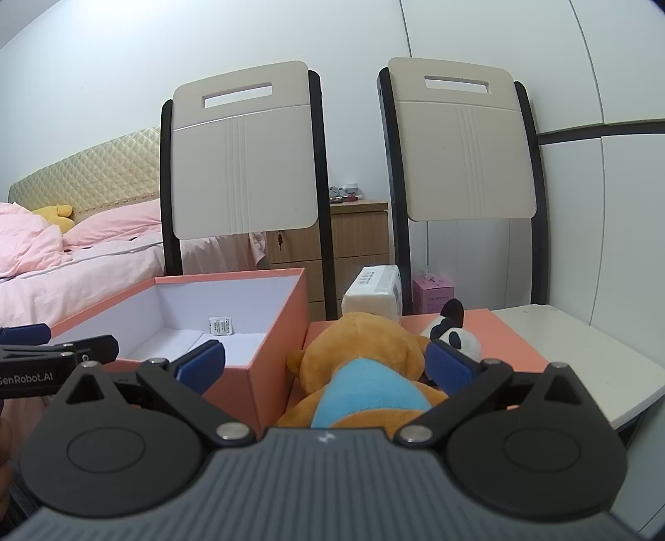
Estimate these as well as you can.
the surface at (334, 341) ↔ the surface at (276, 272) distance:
27.9 centimeters
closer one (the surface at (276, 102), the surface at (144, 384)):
the surface at (144, 384)
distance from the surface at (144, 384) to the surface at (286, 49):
158.4 centimeters
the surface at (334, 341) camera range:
26.4 centimeters
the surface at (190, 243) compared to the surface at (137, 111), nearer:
the surface at (190, 243)
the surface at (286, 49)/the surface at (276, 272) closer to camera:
the surface at (276, 272)
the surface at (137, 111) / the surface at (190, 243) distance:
110.3 centimeters
